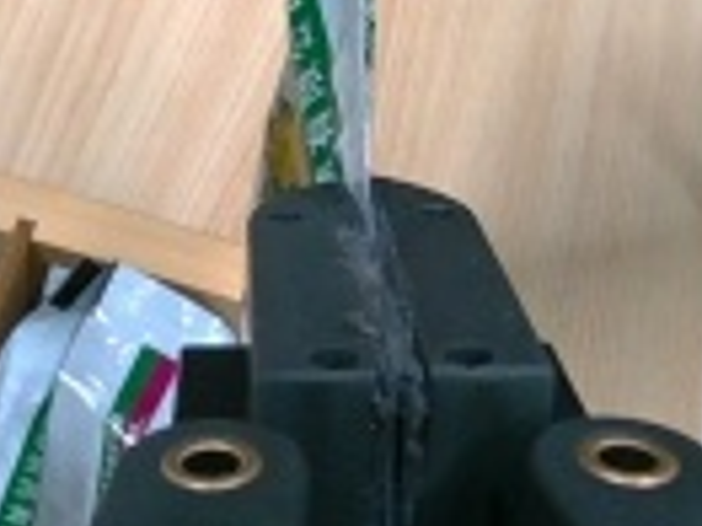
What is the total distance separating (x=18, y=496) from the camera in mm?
177

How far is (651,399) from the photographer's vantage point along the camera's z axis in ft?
0.98

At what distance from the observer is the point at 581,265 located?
318 millimetres

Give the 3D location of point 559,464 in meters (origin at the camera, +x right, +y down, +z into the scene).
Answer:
(0.014, 0.014, 0.079)

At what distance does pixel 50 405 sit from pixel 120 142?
0.13 meters

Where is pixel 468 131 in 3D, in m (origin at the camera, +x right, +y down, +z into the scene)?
(0.033, -0.037, 0.335)

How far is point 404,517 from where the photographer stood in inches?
3.48

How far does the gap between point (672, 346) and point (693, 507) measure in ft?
0.80

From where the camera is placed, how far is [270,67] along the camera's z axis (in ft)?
1.09

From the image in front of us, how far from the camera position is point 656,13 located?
380mm

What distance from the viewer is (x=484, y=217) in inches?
12.55

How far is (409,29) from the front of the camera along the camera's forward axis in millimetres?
352

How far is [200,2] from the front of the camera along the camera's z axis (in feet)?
1.12

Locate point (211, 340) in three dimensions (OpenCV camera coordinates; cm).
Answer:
(-2.5, 1.4, 20.2)

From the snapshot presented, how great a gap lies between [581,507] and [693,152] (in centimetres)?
29.3
